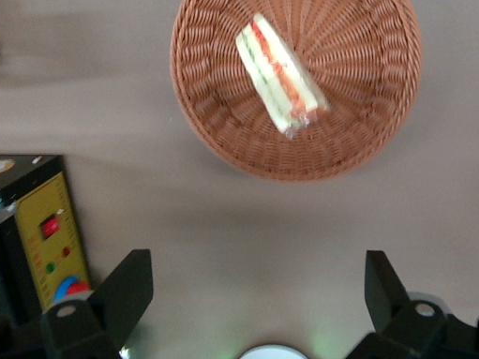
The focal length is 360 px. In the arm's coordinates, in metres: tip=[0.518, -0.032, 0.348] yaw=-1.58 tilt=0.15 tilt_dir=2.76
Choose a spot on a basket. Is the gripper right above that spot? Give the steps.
Basket: at (362, 22)
Spot straight below the gripper: (286, 127)
Offset right in the picture ≈ 0.087 m
Offset up in the picture ≈ 0.100 m
Picture right, in the arm's axes = (cos(yaw), sin(yaw)) = (cos(-1.58), sin(-1.58)) = (-0.009, -1.000)
Picture up, in the arm's axes = (-sin(yaw), cos(yaw)) = (1.000, -0.009)
Move = offset right × picture right + offset up × picture up = 0.087 × (-0.009, -1.000) + 0.100 × (1.000, -0.009) = (0.099, -0.088) m
Target = tip + move = (0.518, -0.032) + (0.099, -0.088) = (0.617, -0.120) m
Length of the move = √(0.099² + (-0.088)²) = 0.132 m
Lined up (within 0.02 m)? 0.132 ≥ 0.02, so no
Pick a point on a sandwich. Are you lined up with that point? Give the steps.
Sandwich: at (277, 78)
Spot straight below the gripper: (286, 127)
Offset right in the picture ≈ -0.010 m
Offset up in the picture ≈ 0.044 m
Picture right, in the arm's axes = (cos(yaw), sin(yaw)) = (cos(-1.58), sin(-1.58)) = (-0.009, -1.000)
Picture up, in the arm's axes = (-sin(yaw), cos(yaw)) = (1.000, -0.009)
Move = offset right × picture right + offset up × picture up = -0.010 × (-0.009, -1.000) + 0.044 × (1.000, -0.009) = (0.044, 0.010) m
Target = tip + move = (0.518, -0.032) + (0.044, 0.010) = (0.562, -0.022) m
Length of the move = √(0.044² + 0.010²) = 0.045 m
Lined up (within 0.02 m)? 0.045 ≥ 0.02, so no
